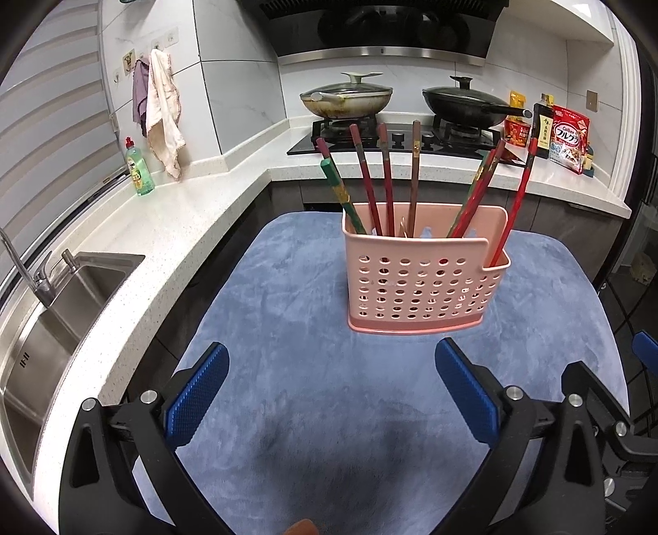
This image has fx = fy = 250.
<question>How much is the distance from pixel column 528, row 278 to pixel column 367, row 379?
(1) 326 millimeters (2) 181 millimeters (3) 588 millimeters (4) 101 millimeters</question>
<answer>1</answer>
<question>Is pixel column 528, row 278 less than 200 millimeters from the camera?
(1) Yes (2) No</question>
<answer>2</answer>
<question>Would you say pixel column 462, row 328 is behind pixel column 527, row 142, depth-wise, from the camera's view?
(1) Yes (2) No</question>
<answer>2</answer>
